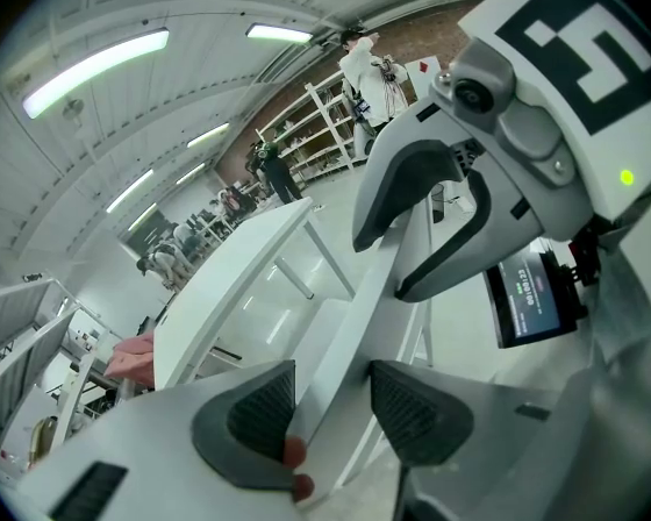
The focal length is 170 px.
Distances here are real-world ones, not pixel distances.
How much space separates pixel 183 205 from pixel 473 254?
7.120 m

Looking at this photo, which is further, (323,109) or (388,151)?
(323,109)

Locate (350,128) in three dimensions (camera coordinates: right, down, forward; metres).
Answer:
(0.545, -3.008, 3.468)

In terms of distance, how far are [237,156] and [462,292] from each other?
6.780 metres

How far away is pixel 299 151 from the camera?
4.072 metres

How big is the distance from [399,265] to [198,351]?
529mm

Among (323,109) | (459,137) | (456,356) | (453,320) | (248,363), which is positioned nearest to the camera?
(459,137)

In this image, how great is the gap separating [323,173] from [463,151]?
4976 millimetres

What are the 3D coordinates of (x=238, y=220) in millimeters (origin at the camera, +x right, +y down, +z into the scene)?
(-2738, -1294, 5213)

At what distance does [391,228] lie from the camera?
0.141 metres

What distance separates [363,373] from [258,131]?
18.471 feet

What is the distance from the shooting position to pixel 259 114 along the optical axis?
3.858 meters

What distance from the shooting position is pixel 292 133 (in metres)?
4.080

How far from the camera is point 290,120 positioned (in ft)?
12.522

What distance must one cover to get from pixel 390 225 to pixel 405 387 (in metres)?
0.113

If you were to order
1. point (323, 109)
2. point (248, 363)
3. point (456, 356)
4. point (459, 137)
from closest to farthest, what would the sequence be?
point (459, 137), point (456, 356), point (248, 363), point (323, 109)

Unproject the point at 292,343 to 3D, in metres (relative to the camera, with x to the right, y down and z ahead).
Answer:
(-0.248, 0.612, 1.199)

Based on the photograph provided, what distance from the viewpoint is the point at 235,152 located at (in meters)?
5.055

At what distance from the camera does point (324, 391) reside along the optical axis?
0.258 ft

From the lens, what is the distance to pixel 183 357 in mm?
337

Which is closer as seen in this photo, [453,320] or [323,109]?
[453,320]

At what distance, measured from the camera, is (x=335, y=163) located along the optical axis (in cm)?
393.5

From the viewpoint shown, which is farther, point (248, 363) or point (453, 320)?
point (248, 363)
